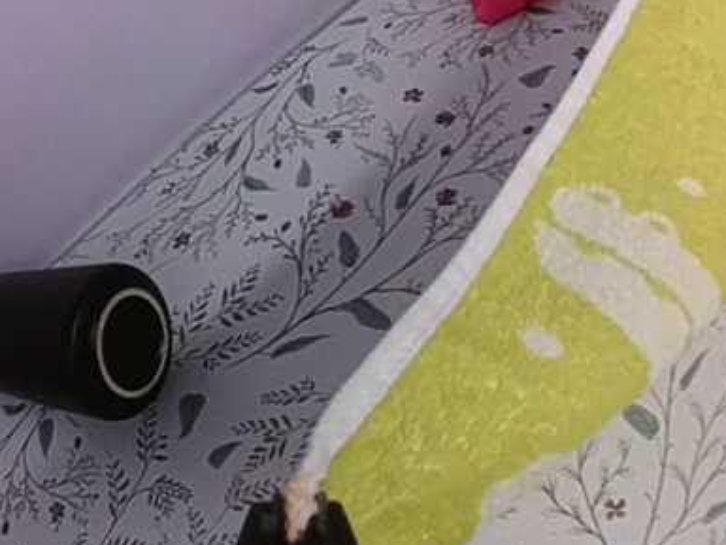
1. Depth estimate for the point at 483,6, please.
A) 19.9 inches B) 9.2 inches C) 43.3 inches
A
2. How much further from the camera does the point at 176,502 appear to be than the point at 643,489?
A) 3.6 inches B) 2.5 inches
B
3. Measure how far the point at 176,502 and the point at 432,264 are from each other.
A) 4.9 inches B) 8.5 inches
B
4. Measured from the camera, is the point at 534,532 farther than the point at 432,264?
A) Yes B) No
B
5. does the point at 429,215 exceed 9.7 inches in distance from the camera
A) Yes B) No
A
6. what depth is the point at 68,119 at
A) 10.3 inches B) 32.9 inches C) 18.4 inches D) 58.6 inches
C
